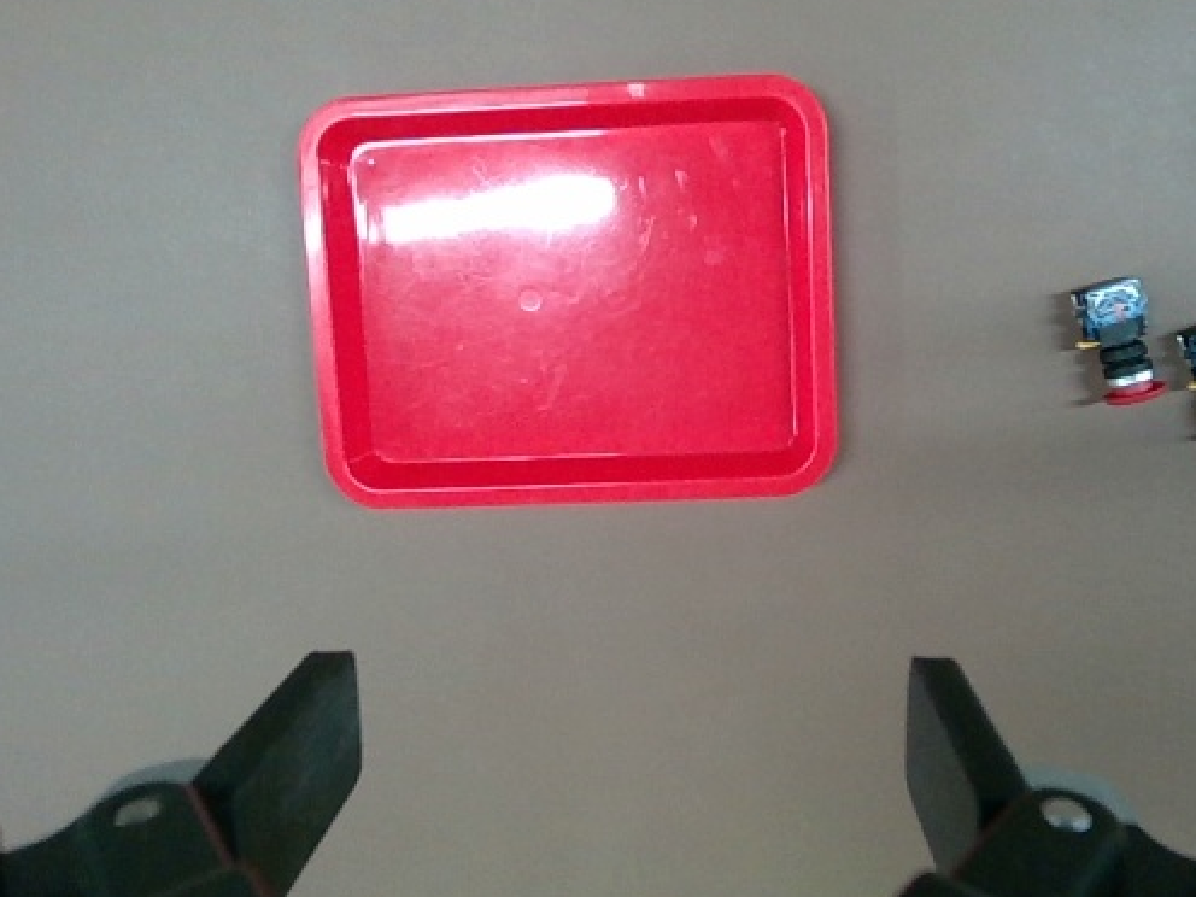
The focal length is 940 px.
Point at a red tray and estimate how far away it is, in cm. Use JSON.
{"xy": [570, 290], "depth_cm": 61.7}
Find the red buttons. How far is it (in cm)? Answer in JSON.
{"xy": [1117, 341], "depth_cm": 58.6}
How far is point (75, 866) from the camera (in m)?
0.097
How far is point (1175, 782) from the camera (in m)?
0.646
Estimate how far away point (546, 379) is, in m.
0.625
